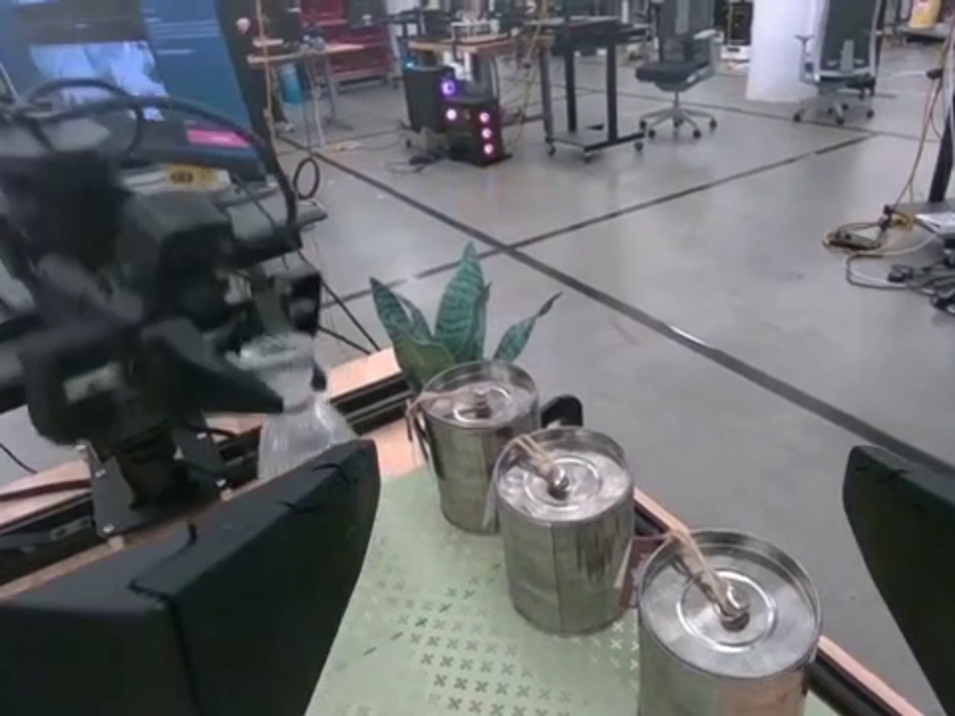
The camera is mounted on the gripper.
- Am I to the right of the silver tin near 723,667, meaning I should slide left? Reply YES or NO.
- NO
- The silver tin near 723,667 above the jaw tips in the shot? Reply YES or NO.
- NO.
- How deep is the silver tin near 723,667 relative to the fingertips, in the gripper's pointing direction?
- Close to 9.8 centimetres.
